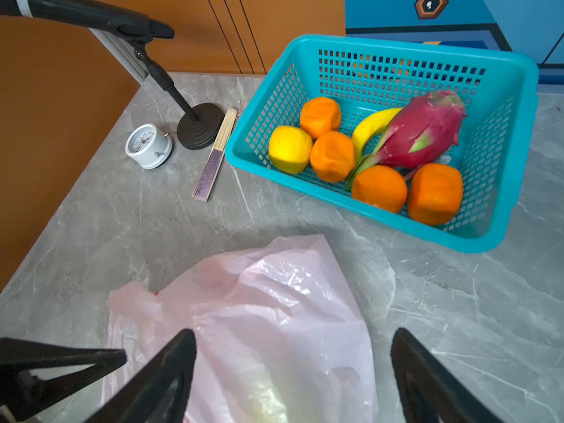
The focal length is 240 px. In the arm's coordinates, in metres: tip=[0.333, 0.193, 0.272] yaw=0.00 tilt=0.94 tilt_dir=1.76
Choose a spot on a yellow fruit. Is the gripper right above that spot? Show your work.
Yellow fruit: pixel (290, 148)
Going straight down, the gripper lands at: (334, 332)
Gap right in the picture ≈ -0.048 m
Gap up in the picture ≈ 0.242 m
Picture right, in the arm's axes = (cos(yaw), sin(yaw)) = (cos(0.00), sin(0.00)) = (1.000, 0.000)
Picture up, in the arm's axes = (-sin(yaw), cos(yaw)) = (0.000, 1.000)
Move = gap right × picture right + gap up × picture up = -0.048 × (1.000, 0.000) + 0.242 × (0.000, 1.000) = (-0.048, 0.242) m
Goal = tip + move = (0.333, 0.193) + (-0.048, 0.242) = (0.285, 0.435) m
Length of the move = √((-0.048)² + 0.242²) = 0.247 m
Lined up (within 0.02 m)? 0.247 ≥ 0.02, so no
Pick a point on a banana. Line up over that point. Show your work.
Banana: pixel (374, 124)
Going straight down, the gripper lands at: (334, 332)
Gap right in the picture ≈ 0.088 m
Gap up in the picture ≈ 0.290 m
Picture right, in the arm's axes = (cos(yaw), sin(yaw)) = (cos(0.00), sin(0.00)) = (1.000, 0.000)
Picture up, in the arm's axes = (-sin(yaw), cos(yaw)) = (0.000, 1.000)
Move = gap right × picture right + gap up × picture up = 0.088 × (1.000, 0.000) + 0.290 × (0.000, 1.000) = (0.088, 0.290) m
Goal = tip + move = (0.333, 0.193) + (0.088, 0.290) = (0.421, 0.483) m
Length of the move = √(0.088² + 0.290²) = 0.303 m
Lined up already (within 0.02 m)? 0.303 ≥ 0.02, so no
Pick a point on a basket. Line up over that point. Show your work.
Basket: pixel (369, 74)
Going straight down, the gripper lands at: (334, 332)
Gap right in the picture ≈ 0.090 m
Gap up in the picture ≈ 0.366 m
Picture right, in the arm's axes = (cos(yaw), sin(yaw)) = (cos(0.00), sin(0.00)) = (1.000, 0.000)
Picture up, in the arm's axes = (-sin(yaw), cos(yaw)) = (0.000, 1.000)
Move = gap right × picture right + gap up × picture up = 0.090 × (1.000, 0.000) + 0.366 × (0.000, 1.000) = (0.090, 0.366) m
Goal = tip + move = (0.333, 0.193) + (0.090, 0.366) = (0.423, 0.559) m
Length of the move = √(0.090² + 0.366²) = 0.377 m
Lined up already (within 0.02 m)? 0.377 ≥ 0.02, so no
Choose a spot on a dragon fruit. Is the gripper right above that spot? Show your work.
Dragon fruit: pixel (421, 133)
Going straight down, the gripper lands at: (334, 332)
Gap right in the picture ≈ 0.134 m
Gap up in the picture ≈ 0.219 m
Picture right, in the arm's axes = (cos(yaw), sin(yaw)) = (cos(0.00), sin(0.00)) = (1.000, 0.000)
Picture up, in the arm's axes = (-sin(yaw), cos(yaw)) = (0.000, 1.000)
Move = gap right × picture right + gap up × picture up = 0.134 × (1.000, 0.000) + 0.219 × (0.000, 1.000) = (0.134, 0.219) m
Goal = tip + move = (0.333, 0.193) + (0.134, 0.219) = (0.467, 0.412) m
Length of the move = √(0.134² + 0.219²) = 0.257 m
Lined up (within 0.02 m)? 0.257 ≥ 0.02, so no
